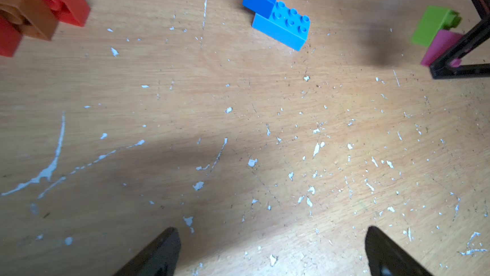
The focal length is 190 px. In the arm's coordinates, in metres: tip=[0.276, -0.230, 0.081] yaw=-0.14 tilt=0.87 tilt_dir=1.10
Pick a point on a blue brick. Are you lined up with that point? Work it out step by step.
Blue brick: pixel (287, 25)
Spot straight below the gripper: (236, 221)
Error right in the picture ≈ 0.042 m
Error up in the picture ≈ 0.188 m
Picture right, in the arm's axes = (cos(yaw), sin(yaw)) = (cos(-0.14), sin(-0.14)) = (0.990, -0.140)
Picture up, in the arm's axes = (-sin(yaw), cos(yaw)) = (0.140, 0.990)
Move = error right × picture right + error up × picture up = 0.042 × (0.990, -0.140) + 0.188 × (0.140, 0.990) = (0.068, 0.180) m
New position = tip + move = (0.276, -0.230) + (0.068, 0.180) = (0.344, -0.050) m
Distance to move = √(0.068² + 0.180²) = 0.192 m
Lined up (within 0.02 m)? 0.192 ≥ 0.02, so no
